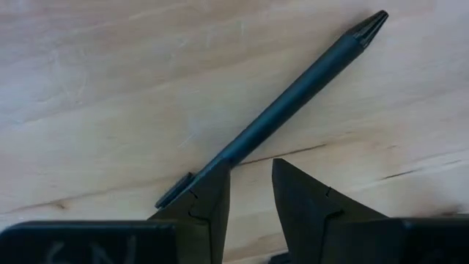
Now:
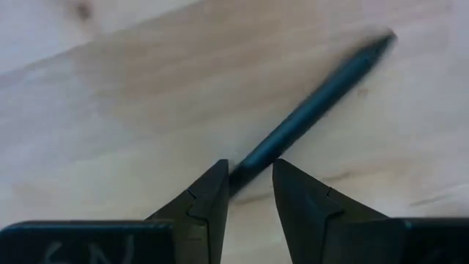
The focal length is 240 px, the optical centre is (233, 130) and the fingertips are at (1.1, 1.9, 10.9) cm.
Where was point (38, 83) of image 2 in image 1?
out of view
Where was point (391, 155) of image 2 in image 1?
[369, 125]
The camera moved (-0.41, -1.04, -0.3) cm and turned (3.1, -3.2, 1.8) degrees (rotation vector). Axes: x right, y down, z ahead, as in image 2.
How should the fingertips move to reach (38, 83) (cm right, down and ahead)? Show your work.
Match in image 1: out of view, so can't triangulate
Depth by eye ≈ 9.3 cm
Right of the camera ≈ -7.7 cm
Down from the camera ≈ -1.9 cm
Offset = (right, down, depth) − fingertips = (-7.7, -1.9, 9.3) − (1.1, 1.9, 10.9) = (-8.8, -3.8, -1.6) cm
Between the fingers? no
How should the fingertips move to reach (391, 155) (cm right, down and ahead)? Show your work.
Match in image 1: (369, 125)
Lens distortion: small
Corrected for the turn = (369, 125) rotated by (-3.1, 3.2, -1.8) degrees = (387, 133)
Parallax in y = 133 − 155 = -22 px
Pixels from centre = 133 − 130 = 3 px
Depth = (focal length × move down − pixels from centre × move ahead) ÷ parallax = (240 × (-1.04) − 3 × (-0.3)) ÷ (-22) = (-249.6 − (-0.9)) ÷ (-22) = -248.7 ÷ (-22) = 11.3 cm
Right of the camera ≈ 7.6 cm
Down from the camera ≈ 1.2 cm
Offset = (right, down, depth) − fingertips = (7.6, 1.2, 11.3) − (1.1, 1.9, 10.9) = (6.5, -0.7, 0.4) cm
Between the fingers? no
